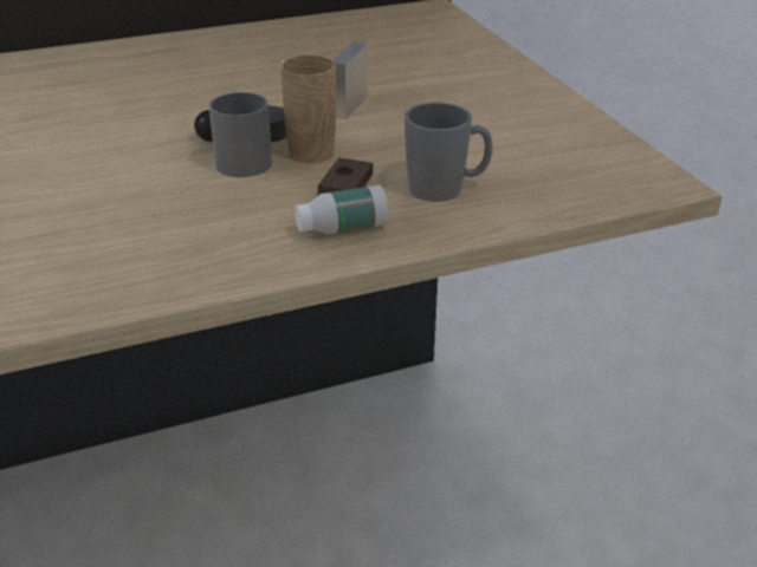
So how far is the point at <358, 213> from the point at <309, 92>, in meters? 0.198 meters
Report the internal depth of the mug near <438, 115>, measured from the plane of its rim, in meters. 0.095 meters
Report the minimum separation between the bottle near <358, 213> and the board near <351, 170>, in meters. 0.030 meters
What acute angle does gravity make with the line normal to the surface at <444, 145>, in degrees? 88 degrees
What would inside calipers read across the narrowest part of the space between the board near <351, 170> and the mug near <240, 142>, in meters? 0.085 meters
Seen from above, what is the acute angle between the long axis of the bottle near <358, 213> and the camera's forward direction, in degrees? 72 degrees
